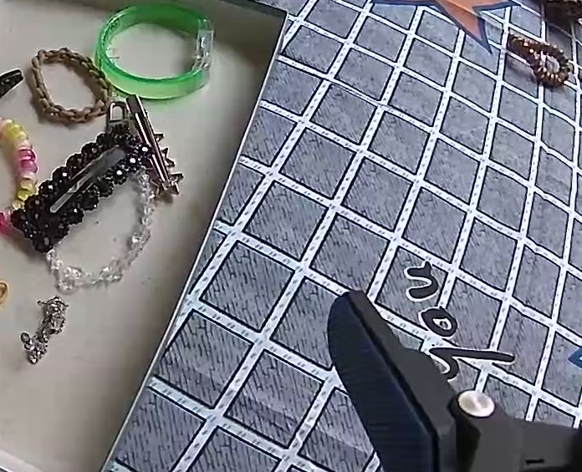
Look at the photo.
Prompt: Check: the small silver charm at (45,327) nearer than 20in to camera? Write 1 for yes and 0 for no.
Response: 1

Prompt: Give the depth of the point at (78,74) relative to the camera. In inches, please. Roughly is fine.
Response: 11

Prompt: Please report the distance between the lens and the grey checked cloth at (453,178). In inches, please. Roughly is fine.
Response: 12

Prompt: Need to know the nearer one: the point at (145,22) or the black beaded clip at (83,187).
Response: black beaded clip at (83,187)

